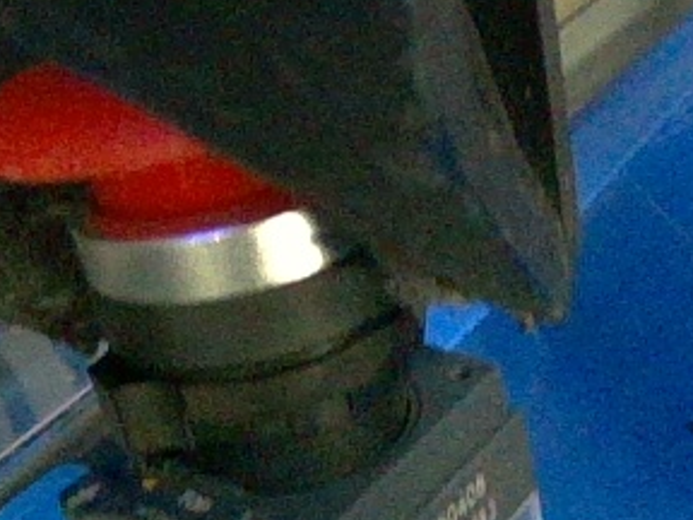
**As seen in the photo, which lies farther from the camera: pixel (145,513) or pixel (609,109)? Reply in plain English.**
Of the pair pixel (145,513) and pixel (609,109), the one farther out is pixel (609,109).

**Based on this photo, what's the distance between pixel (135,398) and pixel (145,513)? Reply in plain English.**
The distance of pixel (135,398) from pixel (145,513) is about 0.5 inches.

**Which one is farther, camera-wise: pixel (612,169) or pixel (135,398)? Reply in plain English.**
Out of pixel (612,169) and pixel (135,398), the one further from the camera is pixel (612,169).

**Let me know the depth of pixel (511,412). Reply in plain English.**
Measured from the camera, pixel (511,412) is 4.5 inches away.

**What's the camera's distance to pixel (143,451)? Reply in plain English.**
The distance from the camera to pixel (143,451) is 3.9 inches.

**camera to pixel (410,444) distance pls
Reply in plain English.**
Pixel (410,444) is at a depth of 4.0 inches.

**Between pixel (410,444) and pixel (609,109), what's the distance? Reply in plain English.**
The real-world distance between pixel (410,444) and pixel (609,109) is approximately 7.8 inches.

